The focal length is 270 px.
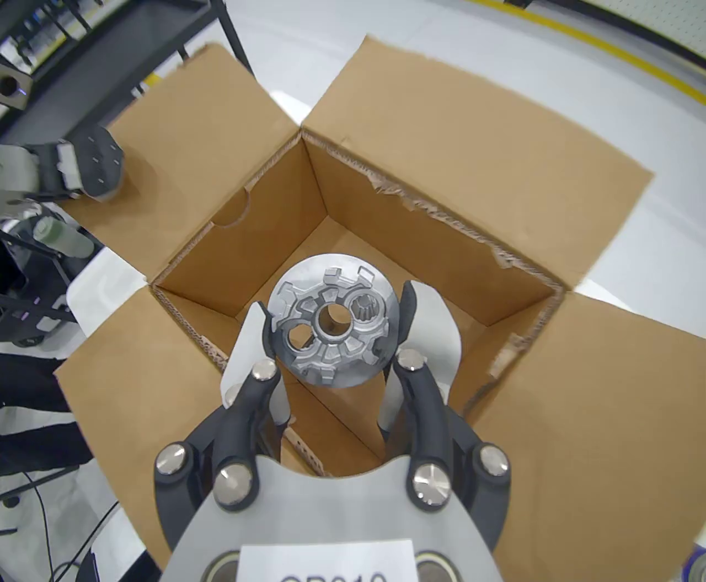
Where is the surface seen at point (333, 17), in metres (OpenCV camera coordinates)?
(-0.120, -1.758, 1.573)

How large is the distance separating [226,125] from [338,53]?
5.592 feet

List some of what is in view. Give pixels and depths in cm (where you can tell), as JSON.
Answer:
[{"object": "round toothed metal disc", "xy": [333, 325]}, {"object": "brown box floor", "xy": [353, 243], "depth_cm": 40.7}]

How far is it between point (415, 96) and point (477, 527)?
1.048 feet

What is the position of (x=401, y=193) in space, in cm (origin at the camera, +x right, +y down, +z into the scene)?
(4.6, -9.0, 24.7)

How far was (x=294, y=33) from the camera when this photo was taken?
1560 millimetres

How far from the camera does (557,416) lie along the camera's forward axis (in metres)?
0.173

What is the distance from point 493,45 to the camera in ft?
4.539

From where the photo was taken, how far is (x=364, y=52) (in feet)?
0.919

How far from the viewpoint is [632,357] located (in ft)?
0.558

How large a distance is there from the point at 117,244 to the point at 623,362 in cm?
42.3

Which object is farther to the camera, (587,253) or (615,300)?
(615,300)

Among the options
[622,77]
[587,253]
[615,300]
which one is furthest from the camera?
[622,77]

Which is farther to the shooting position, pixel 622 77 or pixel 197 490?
pixel 622 77

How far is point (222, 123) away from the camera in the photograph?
0.260 meters

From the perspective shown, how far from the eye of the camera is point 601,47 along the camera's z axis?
51.46 inches

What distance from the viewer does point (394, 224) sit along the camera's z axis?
297 mm

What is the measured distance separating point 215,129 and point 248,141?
0.033m
